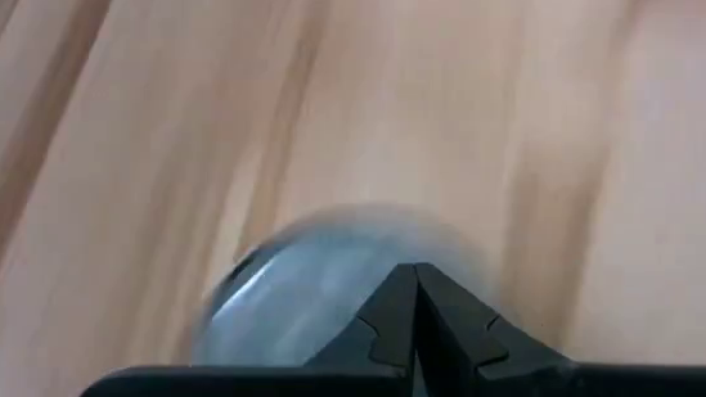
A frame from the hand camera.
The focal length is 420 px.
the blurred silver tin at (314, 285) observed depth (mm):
139
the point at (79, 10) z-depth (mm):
195
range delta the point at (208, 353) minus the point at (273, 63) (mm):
-34
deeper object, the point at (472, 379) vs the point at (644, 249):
point at (644, 249)
